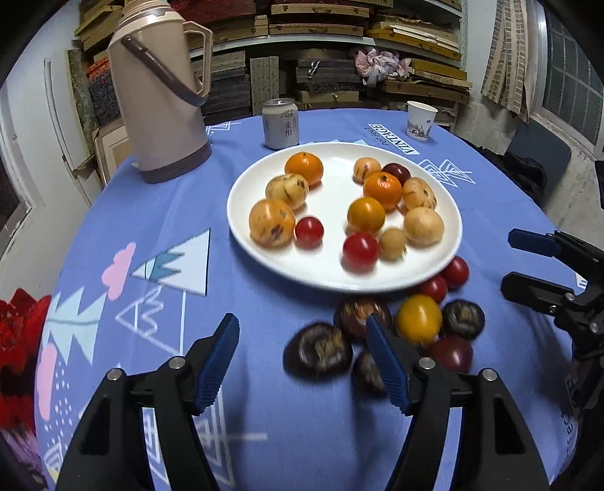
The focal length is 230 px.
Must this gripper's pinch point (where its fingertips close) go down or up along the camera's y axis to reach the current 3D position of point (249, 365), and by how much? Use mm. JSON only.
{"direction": "down", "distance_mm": 46}

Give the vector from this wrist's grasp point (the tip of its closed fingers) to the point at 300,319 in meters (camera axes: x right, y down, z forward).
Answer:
(-0.002, 0.015, 0.052)

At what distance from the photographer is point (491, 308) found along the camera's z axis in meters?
0.174

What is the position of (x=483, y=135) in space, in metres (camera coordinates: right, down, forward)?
(1.294, -0.873, 1.111)

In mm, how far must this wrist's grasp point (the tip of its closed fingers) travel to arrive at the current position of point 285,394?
65

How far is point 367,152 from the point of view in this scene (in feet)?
1.024

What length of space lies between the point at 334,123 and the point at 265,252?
435mm

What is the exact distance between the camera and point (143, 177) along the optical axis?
361 mm

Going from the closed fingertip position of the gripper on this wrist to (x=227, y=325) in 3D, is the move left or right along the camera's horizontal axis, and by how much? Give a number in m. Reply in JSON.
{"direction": "left", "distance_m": 0.035}

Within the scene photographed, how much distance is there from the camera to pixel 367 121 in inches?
20.05

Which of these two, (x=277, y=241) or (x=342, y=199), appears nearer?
(x=277, y=241)

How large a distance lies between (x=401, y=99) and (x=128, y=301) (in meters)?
1.576

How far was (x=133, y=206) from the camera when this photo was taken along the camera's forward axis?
1.019 feet

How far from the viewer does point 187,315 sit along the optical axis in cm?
18.5

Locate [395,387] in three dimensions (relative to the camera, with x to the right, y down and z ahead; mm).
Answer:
(33, 46, 69)

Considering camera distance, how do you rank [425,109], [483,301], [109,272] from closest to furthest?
[483,301] < [109,272] < [425,109]

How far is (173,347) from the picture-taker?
165mm

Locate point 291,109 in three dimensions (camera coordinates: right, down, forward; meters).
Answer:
(-0.020, -0.252, 0.340)

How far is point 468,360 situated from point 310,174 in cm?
24.8

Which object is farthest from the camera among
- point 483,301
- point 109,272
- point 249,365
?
point 109,272

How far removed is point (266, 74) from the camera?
1001 millimetres

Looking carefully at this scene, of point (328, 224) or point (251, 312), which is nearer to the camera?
point (251, 312)

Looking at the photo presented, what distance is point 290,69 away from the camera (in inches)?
43.81

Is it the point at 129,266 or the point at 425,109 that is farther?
the point at 425,109

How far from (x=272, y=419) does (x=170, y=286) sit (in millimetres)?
159

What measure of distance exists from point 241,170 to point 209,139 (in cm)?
21.3

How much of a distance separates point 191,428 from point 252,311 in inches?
5.59
